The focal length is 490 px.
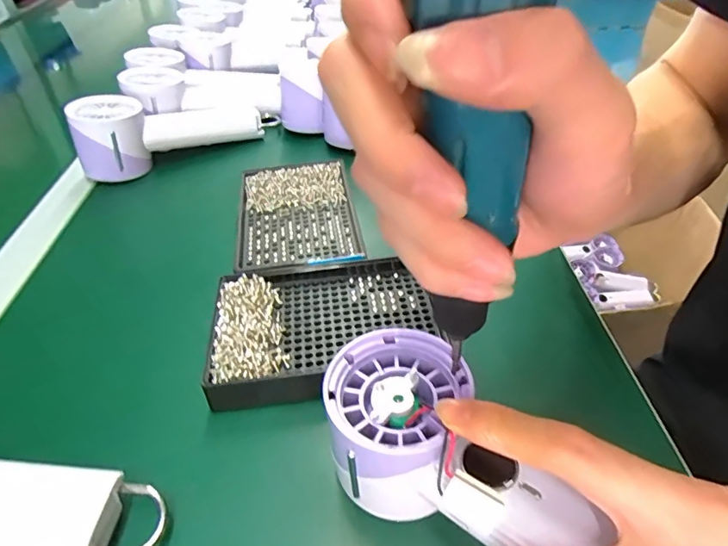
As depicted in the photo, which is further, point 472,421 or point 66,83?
point 66,83

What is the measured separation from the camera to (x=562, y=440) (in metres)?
0.160

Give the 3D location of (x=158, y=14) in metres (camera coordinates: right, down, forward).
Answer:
(-0.760, -0.955, 1.804)

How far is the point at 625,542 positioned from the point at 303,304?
0.204 meters

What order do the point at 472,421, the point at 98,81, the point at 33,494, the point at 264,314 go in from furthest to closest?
the point at 98,81, the point at 264,314, the point at 33,494, the point at 472,421

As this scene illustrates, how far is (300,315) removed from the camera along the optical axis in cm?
29.8

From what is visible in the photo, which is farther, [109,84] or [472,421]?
[109,84]

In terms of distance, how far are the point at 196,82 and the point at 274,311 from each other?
1.127 feet

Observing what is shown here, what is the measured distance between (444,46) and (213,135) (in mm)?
425

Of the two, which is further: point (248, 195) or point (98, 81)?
point (98, 81)

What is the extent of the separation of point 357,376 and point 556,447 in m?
0.091

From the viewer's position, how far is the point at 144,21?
1.671 meters

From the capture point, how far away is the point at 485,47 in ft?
0.336

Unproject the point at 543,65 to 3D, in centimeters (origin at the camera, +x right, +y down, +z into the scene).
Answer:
(3.7, -4.3, 10.2)

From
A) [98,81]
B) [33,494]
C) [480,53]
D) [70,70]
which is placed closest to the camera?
[480,53]

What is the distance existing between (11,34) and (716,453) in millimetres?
1271

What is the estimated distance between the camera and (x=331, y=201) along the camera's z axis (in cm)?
39.1

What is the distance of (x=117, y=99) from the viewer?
45.1 centimetres

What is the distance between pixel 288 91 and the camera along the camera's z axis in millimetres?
501

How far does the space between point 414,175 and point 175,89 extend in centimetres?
44.6

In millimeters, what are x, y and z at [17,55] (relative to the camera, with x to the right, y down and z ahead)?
(-724, -454, 1021)

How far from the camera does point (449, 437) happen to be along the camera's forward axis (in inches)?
7.21

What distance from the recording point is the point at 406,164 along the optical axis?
0.408 ft
